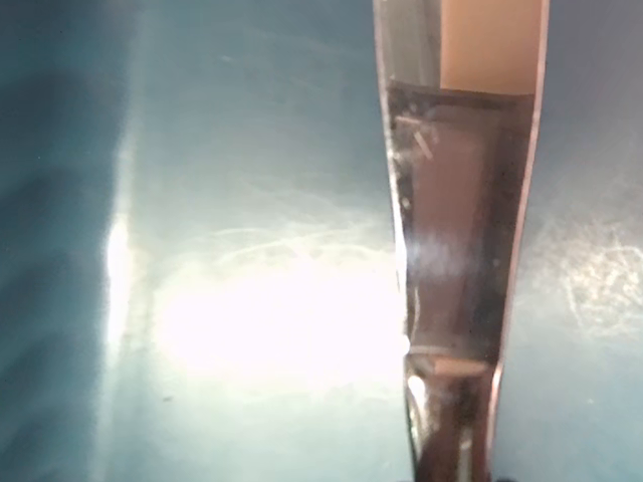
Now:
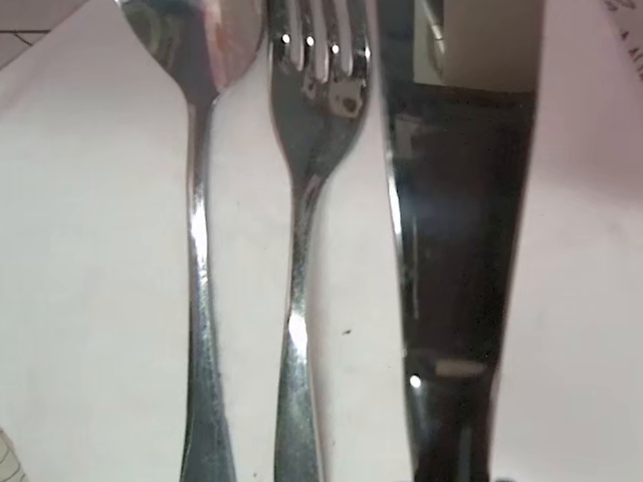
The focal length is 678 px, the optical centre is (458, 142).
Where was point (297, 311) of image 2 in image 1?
out of view
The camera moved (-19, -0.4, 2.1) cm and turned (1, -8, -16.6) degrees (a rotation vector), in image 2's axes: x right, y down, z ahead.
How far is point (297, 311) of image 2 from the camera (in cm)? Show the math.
Match in image 1: out of view, so can't triangulate
Depth ≈ 16.3 cm
